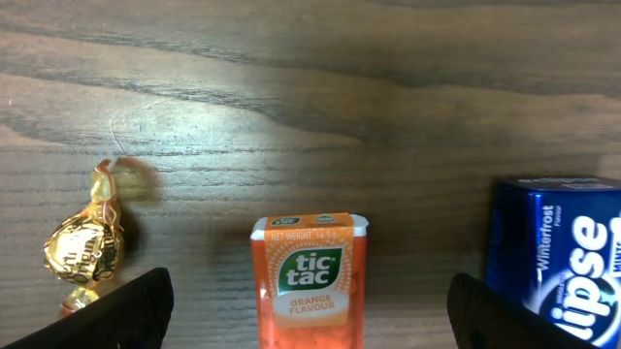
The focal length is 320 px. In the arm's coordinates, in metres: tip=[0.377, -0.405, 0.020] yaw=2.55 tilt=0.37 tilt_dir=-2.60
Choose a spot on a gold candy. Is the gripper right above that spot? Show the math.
Gold candy: pixel (85, 246)
Where the gripper would land: (301, 279)
Gap right in the image ≈ -0.070 m
Gap up in the image ≈ 0.012 m
Image right, in the arm's axes = (cos(yaw), sin(yaw)) = (cos(2.55), sin(2.55)) = (-0.830, 0.558)
Image up, in the arm's axes = (-sin(yaw), cos(yaw)) = (-0.558, -0.830)
Move = gap right * image right + gap up * image up = -0.070 * (-0.830, 0.558) + 0.012 * (-0.558, -0.830) = (0.051, -0.049) m
New position = tip + move = (0.377, -0.405) + (0.051, -0.049) = (0.428, -0.454) m
Distance to move = sqrt(0.051^2 + (-0.049)^2) = 0.071 m
Lined up (within 0.02 m)? 0.071 >= 0.02, so no
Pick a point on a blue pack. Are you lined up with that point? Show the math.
Blue pack: pixel (563, 246)
Where the gripper would land: (301, 279)
Gap right in the image ≈ 0.082 m
Gap up in the image ≈ 0.014 m
Image right, in the arm's axes = (cos(yaw), sin(yaw)) = (cos(2.55), sin(2.55)) = (-0.830, 0.558)
Image up, in the arm's axes = (-sin(yaw), cos(yaw)) = (-0.558, -0.830)
Move = gap right * image right + gap up * image up = 0.082 * (-0.830, 0.558) + 0.014 * (-0.558, -0.830) = (-0.076, 0.034) m
New position = tip + move = (0.377, -0.405) + (-0.076, 0.034) = (0.301, -0.371) m
Distance to move = sqrt((-0.076)^2 + 0.034^2) = 0.083 m
Lined up (within 0.02 m)? 0.083 >= 0.02, so no
